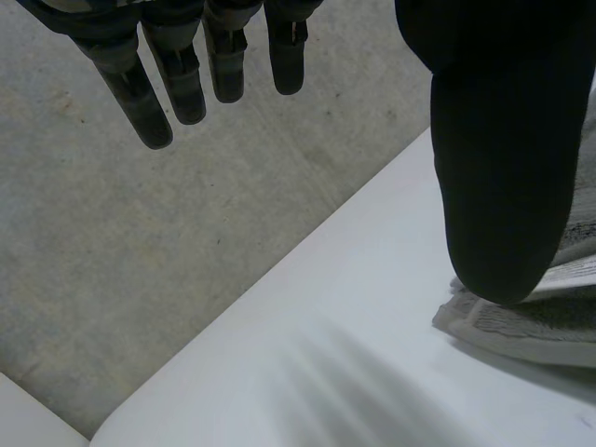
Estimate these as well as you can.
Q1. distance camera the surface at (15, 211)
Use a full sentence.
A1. The distance between the camera and the surface at (15, 211) comes out to 52.8 centimetres.

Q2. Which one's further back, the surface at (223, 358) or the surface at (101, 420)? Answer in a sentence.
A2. Depth comparison of the surface at (223, 358) and the surface at (101, 420): the farther is the surface at (101, 420).

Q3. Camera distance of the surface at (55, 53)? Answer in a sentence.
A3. In camera coordinates, the surface at (55, 53) has a depth of 52.7 centimetres.

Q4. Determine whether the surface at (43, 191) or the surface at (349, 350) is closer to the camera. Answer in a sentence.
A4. In the depth comparison of the surface at (43, 191) and the surface at (349, 350), the closer one is the surface at (349, 350).

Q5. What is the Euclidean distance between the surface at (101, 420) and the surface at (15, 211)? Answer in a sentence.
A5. distance from the surface at (101, 420) to the surface at (15, 211) is roughly 35.5 centimetres

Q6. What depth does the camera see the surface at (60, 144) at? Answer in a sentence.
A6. Seen from the camera, the surface at (60, 144) lies at a depth of 54.0 centimetres.

